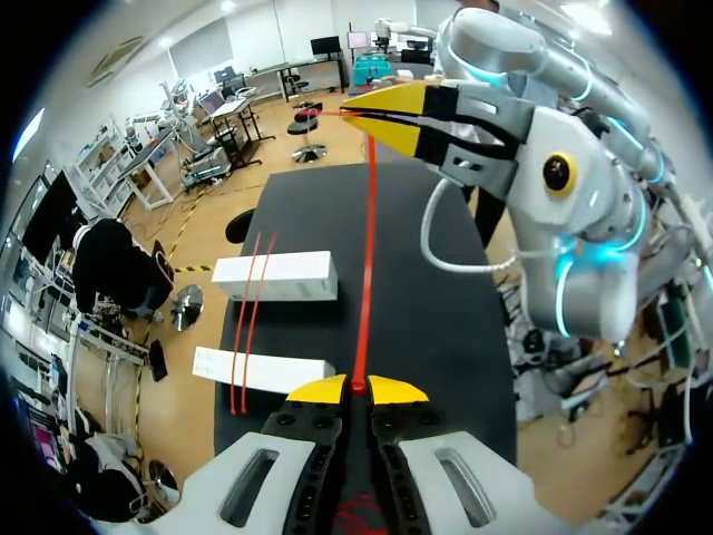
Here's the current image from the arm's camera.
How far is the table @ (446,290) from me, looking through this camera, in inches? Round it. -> It's about 21in away.
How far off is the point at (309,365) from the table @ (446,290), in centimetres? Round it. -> About 36cm.
